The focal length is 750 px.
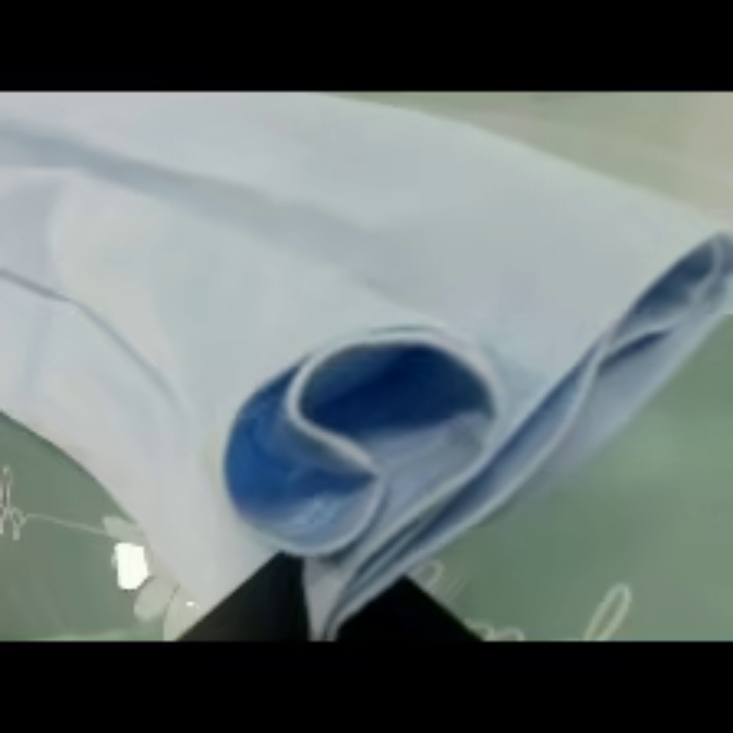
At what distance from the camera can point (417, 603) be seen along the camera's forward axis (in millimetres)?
147

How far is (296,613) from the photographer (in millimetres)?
146

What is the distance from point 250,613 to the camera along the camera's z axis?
14.0cm

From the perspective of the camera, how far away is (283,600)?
0.148 metres

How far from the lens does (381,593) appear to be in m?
0.152

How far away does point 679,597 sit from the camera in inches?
9.07
